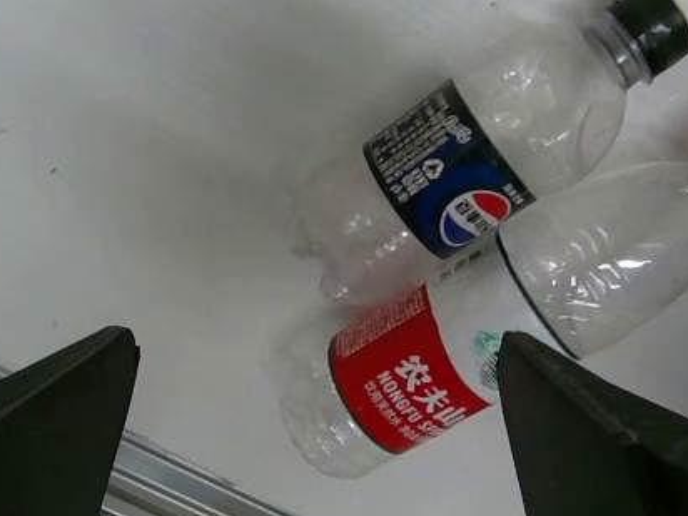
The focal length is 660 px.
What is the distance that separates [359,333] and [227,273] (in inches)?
2.94

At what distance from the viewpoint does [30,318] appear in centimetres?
34.2

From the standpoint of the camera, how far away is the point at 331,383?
284 millimetres

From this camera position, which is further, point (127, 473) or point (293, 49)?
point (127, 473)

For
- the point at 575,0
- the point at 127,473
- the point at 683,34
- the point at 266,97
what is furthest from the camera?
the point at 127,473

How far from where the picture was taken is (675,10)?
21.3 cm

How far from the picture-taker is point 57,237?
31.7cm

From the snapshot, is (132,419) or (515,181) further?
(132,419)

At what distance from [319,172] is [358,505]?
0.741 feet

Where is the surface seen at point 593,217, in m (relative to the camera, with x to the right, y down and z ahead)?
(0.095, -0.015, 0.249)

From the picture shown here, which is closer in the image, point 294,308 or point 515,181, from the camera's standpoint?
point 515,181

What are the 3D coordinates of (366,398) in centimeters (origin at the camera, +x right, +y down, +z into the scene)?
(0.9, 5.9, 27.5)

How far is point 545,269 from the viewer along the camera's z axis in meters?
0.249

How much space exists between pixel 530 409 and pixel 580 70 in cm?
14.0

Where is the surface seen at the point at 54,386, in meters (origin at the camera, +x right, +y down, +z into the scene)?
(-0.049, 0.022, 0.109)

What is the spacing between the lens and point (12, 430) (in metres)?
0.095

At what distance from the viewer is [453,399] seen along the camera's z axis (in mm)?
266

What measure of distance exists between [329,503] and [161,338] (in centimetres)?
14.6

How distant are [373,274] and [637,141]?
12.5 cm

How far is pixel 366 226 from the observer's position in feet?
0.785

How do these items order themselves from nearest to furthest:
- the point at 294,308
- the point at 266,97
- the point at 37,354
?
the point at 266,97 < the point at 294,308 < the point at 37,354

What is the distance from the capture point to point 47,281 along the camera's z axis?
0.330 meters

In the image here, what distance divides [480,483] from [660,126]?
8.52 inches
